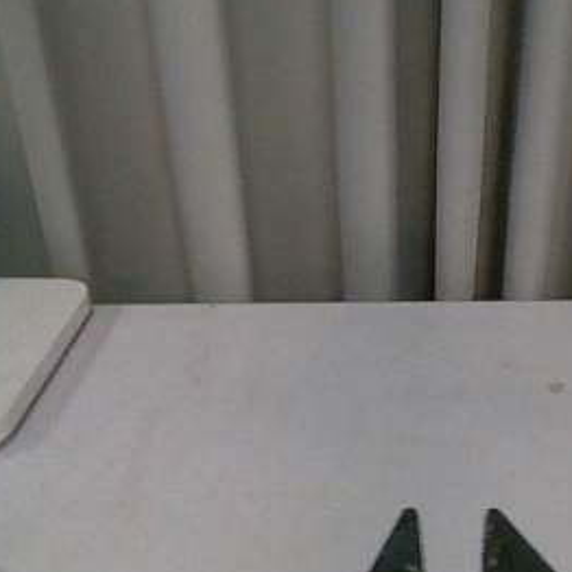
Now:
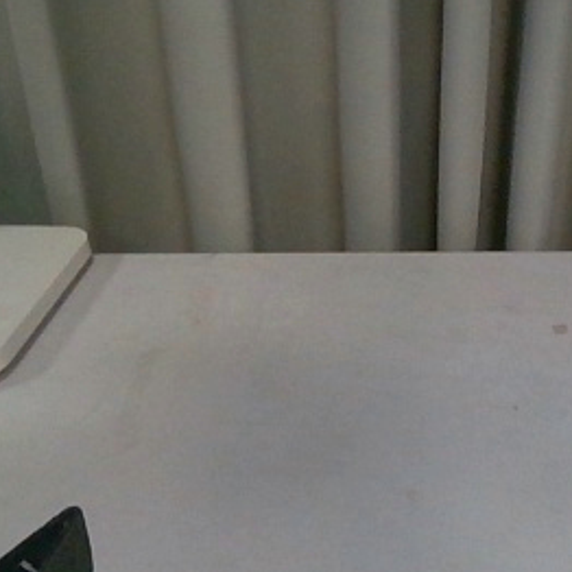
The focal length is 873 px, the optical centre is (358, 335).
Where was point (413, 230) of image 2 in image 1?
[411, 276]
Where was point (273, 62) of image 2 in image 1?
[270, 114]
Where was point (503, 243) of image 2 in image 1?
[500, 290]
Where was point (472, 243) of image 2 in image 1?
[470, 291]
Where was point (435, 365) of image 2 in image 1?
[432, 429]
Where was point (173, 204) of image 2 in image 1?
[172, 251]
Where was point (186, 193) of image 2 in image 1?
[185, 241]
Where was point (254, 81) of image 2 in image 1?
[251, 133]
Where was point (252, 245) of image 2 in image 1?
[250, 294]
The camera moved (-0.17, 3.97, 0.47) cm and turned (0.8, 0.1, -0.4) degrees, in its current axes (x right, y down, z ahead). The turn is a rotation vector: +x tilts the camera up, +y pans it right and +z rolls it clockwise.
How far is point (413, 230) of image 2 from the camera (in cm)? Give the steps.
In image 1: (411, 276)
Lens distortion: small
Without the rotation = (411, 276) rotated by (-0.8, -0.1, 0.4) degrees = (410, 289)
Shift in y = 289 - 230 = 59 px
Pixels from centre = 289 - 335 = -46 px
Depth = (focal length * move down - pixels from centre * move ahead) / shift = (873 * 3.97 - (-46) * 0.47) / 59 = (3465.81 - (-21.62)) / 59 = 3487.43 / 59 = 59.1 cm
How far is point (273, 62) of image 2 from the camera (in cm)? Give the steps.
In image 1: (270, 114)
Lens distortion: small
Without the rotation = (270, 114) rotated by (-0.8, -0.1, 0.4) degrees = (270, 126)
Shift in y = 126 - 62 = 64 px
Pixels from centre = 126 - 335 = -209 px
Depth = (focal length * move down - pixels from centre * move ahead) / shift = (873 * 3.97 - (-209) * 0.47) / 64 = (3465.81 - (-98.23)) / 64 = 3564.04 / 64 = 55.7 cm
